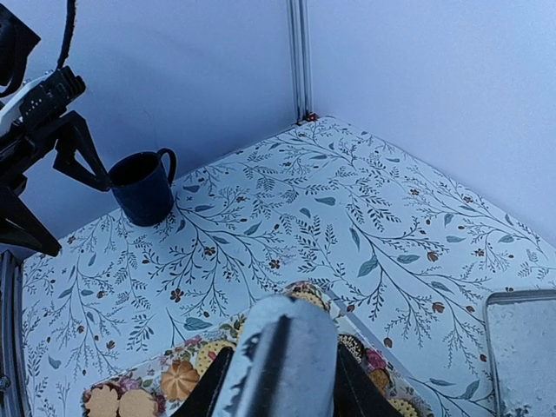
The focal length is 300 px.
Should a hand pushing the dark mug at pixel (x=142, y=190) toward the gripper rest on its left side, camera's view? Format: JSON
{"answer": "yes"}

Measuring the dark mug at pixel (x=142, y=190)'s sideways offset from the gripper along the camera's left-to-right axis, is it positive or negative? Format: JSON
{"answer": "negative"}

